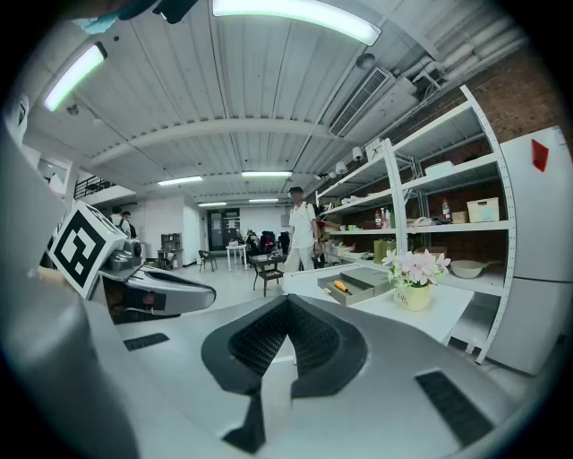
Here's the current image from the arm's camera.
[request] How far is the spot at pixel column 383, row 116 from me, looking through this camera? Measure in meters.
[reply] 1.34
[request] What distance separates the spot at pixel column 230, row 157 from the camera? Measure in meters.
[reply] 2.85
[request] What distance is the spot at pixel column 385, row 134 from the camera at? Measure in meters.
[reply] 1.62
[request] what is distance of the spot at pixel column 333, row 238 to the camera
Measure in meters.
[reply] 3.02
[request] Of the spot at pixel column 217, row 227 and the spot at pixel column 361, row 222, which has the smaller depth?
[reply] spot at pixel column 361, row 222
